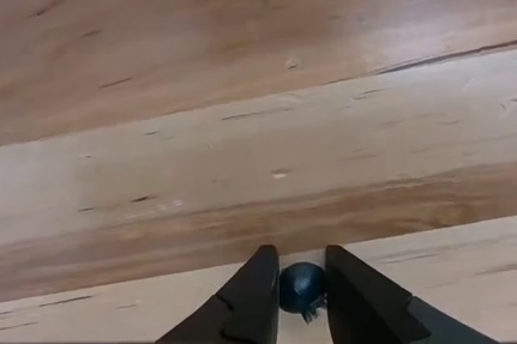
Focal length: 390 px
**Question:** What is the distance that the fingertips are from the small dark ball in cm? Return JSON.
**Answer:** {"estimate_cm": 0.7}

